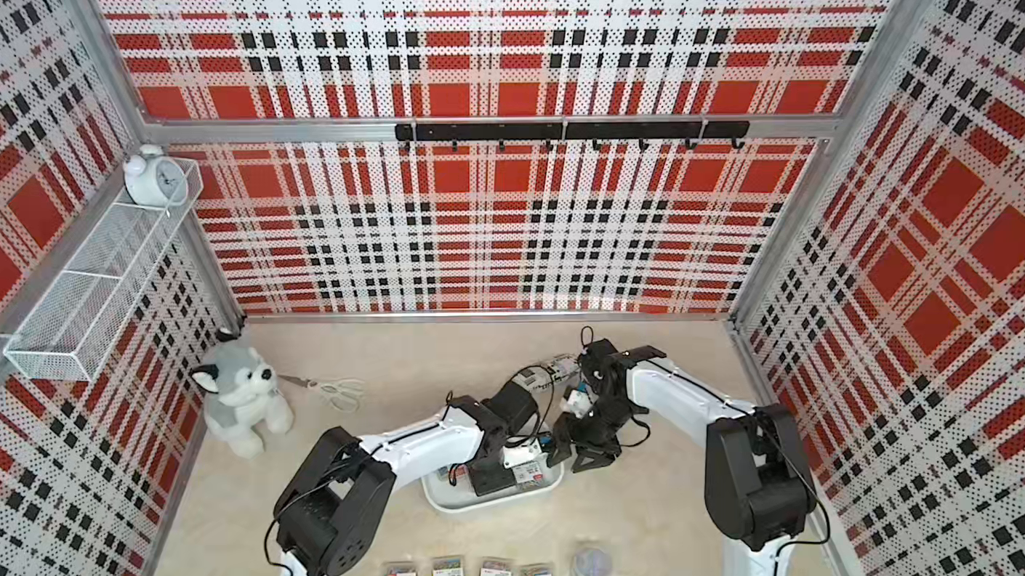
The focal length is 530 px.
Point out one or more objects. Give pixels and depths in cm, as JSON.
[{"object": "round clear paper clip box", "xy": [592, 563], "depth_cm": 84.6}, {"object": "grey white husky plush", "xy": [246, 406], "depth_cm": 93.6}, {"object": "white alarm clock", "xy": [151, 178], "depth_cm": 81.0}, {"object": "white wire mesh shelf", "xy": [70, 331], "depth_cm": 69.8}]
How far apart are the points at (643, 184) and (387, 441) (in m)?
0.759
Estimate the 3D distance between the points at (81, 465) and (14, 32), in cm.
58.1
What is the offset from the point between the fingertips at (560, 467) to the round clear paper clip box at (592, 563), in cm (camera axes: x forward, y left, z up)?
-9.2, -3.5, -13.5
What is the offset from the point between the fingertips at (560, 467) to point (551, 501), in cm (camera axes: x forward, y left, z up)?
0.9, 1.4, -6.2
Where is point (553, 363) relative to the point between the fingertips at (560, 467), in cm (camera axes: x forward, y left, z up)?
17.4, -1.6, 18.4
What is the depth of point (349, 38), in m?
0.818
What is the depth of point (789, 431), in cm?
55.8
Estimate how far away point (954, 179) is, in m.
0.746
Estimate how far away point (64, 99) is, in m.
0.756
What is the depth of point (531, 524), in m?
0.919
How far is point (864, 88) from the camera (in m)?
0.853
